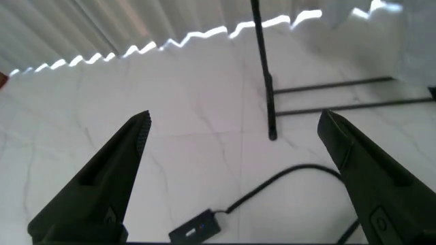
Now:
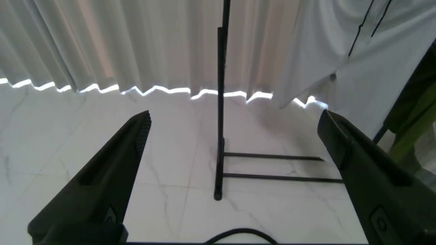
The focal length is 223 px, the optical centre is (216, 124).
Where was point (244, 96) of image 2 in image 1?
[287, 21]
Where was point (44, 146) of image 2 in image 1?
[109, 114]
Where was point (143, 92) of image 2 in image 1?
[179, 43]
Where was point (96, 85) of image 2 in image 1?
[135, 47]
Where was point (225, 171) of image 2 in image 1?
[277, 110]
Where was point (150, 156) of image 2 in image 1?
[200, 107]
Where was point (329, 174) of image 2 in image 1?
[405, 95]
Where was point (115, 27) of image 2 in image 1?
out of view
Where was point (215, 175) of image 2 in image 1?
[267, 115]
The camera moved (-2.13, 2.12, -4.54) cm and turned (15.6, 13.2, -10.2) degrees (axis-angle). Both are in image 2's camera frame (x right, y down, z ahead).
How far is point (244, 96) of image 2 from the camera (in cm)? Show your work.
Match in image 1: (287, 21)
Lens distortion: small
With the camera's turn undone = (287, 21) rotated by (-15.6, -13.2, 10.2) degrees = (240, 99)
Disparity in x = 240 - 244 = -4 px, too small to triangulate
Depth by eye ~ 170.7 cm
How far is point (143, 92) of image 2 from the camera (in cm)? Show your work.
Match in image 1: (179, 43)
Lens distortion: small
With the camera's turn undone = (179, 43) rotated by (-15.6, -13.2, 10.2) degrees = (137, 95)
Disparity in x = 137 - 143 = -6 px, too small to triangulate
Depth by eye ~ 172.0 cm
